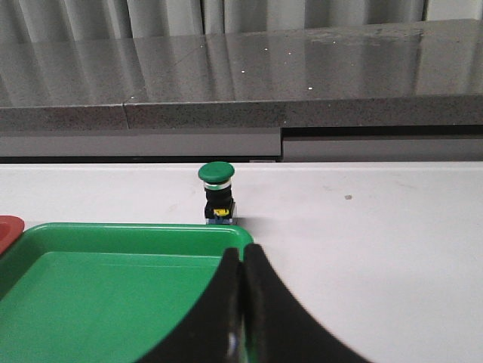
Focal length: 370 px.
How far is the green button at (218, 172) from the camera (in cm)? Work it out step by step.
Real span: about 3.6 cm
Edges: (198, 172), (233, 172)
Span in pixels = 233 - 198 = 35 px
Depth = focal length * real span / span in pixels = 370 * 3.6 / 35 = 38.1 cm
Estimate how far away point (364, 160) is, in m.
0.546
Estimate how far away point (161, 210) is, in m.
0.469
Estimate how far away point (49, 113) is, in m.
0.556
